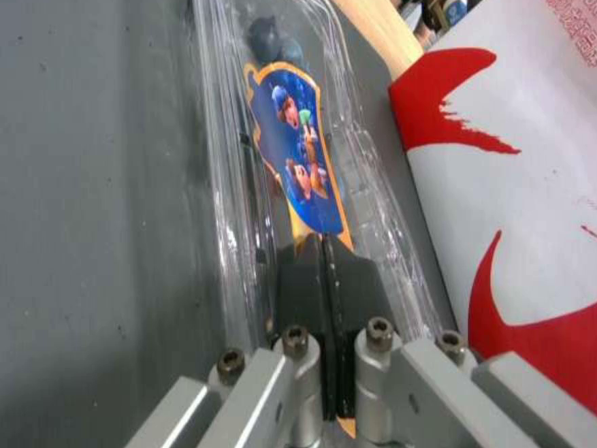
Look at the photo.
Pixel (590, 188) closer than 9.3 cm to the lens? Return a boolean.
false

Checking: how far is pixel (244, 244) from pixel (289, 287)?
3.4 cm

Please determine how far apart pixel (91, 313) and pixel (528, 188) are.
27.5 cm

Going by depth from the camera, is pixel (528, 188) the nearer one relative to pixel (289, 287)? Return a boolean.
false

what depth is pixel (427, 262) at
27.8 cm

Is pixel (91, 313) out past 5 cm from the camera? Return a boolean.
true

